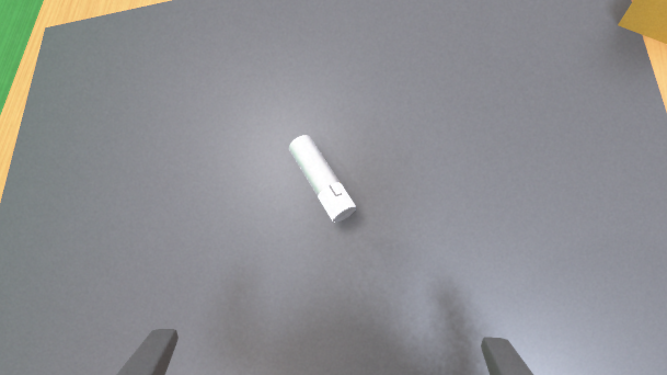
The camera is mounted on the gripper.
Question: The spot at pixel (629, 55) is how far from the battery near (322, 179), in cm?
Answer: 16.9 centimeters.

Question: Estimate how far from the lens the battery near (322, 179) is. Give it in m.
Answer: 0.206 meters.

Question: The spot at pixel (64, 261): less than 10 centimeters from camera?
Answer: No.

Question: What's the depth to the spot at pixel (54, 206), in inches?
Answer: 10.2 inches.

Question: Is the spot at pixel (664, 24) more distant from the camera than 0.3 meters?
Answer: No.

